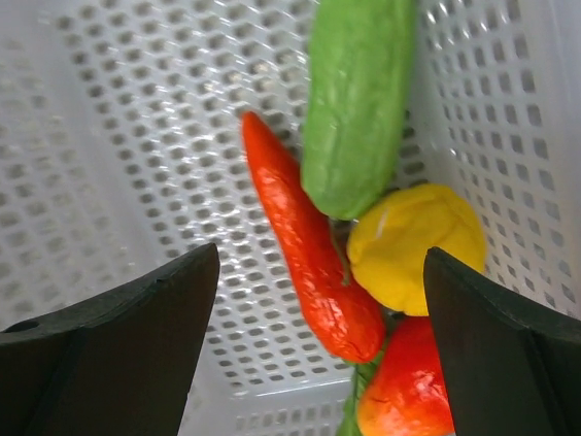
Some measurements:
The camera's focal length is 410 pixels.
tool tip to the orange-red tomato at (403,413)	4.3 inches
